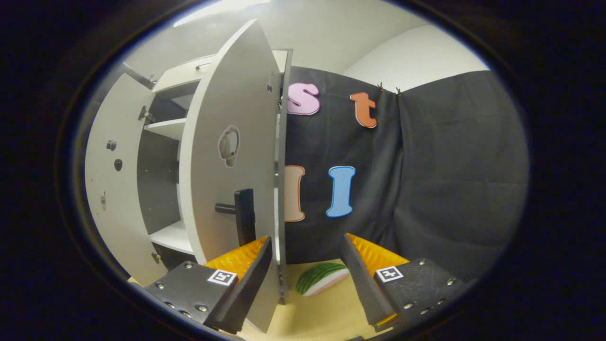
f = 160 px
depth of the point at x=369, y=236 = 84.0 cm
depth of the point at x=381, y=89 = 85.2 cm
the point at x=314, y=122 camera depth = 73.7 cm
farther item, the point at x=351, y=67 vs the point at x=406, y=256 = The point at x=351, y=67
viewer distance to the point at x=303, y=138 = 73.0 cm
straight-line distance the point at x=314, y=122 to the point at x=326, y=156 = 21.0 cm
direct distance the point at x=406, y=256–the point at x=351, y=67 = 265.8 cm
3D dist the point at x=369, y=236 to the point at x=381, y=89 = 118.4 cm
